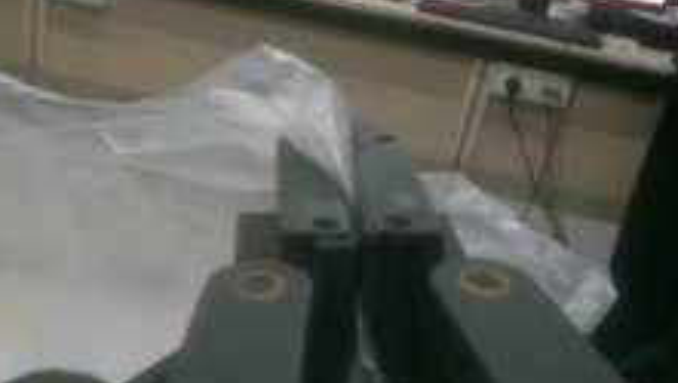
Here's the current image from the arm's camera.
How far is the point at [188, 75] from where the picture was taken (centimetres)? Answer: 178.3 cm.
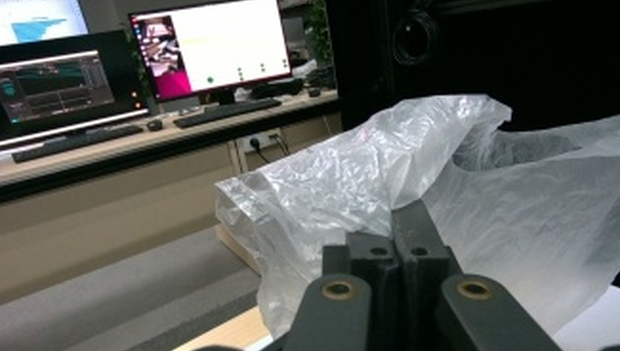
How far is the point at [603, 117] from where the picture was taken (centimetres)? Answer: 94.9 cm.
